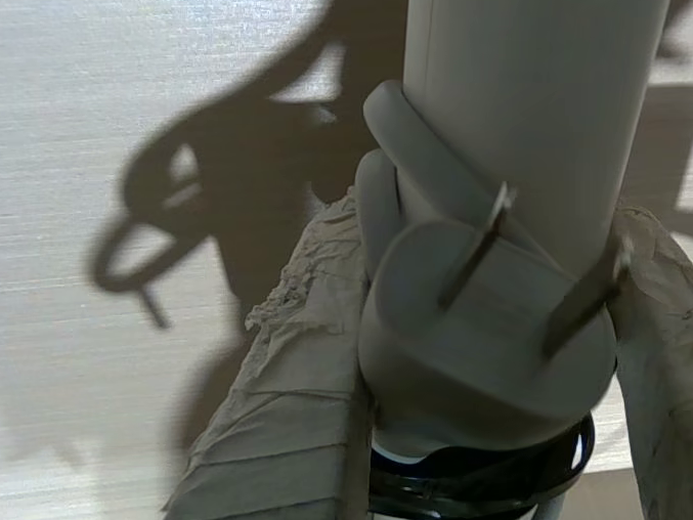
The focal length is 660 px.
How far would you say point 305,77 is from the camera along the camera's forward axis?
0.139 metres

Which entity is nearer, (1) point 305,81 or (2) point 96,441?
(1) point 305,81

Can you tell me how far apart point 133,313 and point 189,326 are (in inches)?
0.55

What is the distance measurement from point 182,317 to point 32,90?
6.6 centimetres

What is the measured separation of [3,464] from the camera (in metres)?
0.213

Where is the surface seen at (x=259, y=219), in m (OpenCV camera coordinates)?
(-0.020, -0.010, 0.161)

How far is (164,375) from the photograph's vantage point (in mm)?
192

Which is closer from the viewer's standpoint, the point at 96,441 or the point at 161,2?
the point at 161,2

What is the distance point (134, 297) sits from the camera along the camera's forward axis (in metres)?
0.173

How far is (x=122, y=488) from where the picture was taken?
0.224 meters

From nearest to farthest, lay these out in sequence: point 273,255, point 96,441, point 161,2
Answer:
point 161,2, point 273,255, point 96,441

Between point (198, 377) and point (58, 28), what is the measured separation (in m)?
0.099

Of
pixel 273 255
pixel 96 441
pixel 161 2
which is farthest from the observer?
pixel 96 441

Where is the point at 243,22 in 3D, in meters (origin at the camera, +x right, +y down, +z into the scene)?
(-0.020, -0.047, 0.132)

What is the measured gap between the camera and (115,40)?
0.133 meters

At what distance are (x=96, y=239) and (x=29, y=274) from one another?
0.065 feet

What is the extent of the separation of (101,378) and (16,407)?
0.027 m

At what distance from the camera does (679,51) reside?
0.131 metres

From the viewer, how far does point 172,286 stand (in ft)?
0.564

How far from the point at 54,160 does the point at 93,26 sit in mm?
31

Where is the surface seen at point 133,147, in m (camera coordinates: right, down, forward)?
(-0.045, -0.024, 0.148)

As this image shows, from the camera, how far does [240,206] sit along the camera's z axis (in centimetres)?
15.8

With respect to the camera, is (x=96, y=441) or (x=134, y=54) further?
(x=96, y=441)
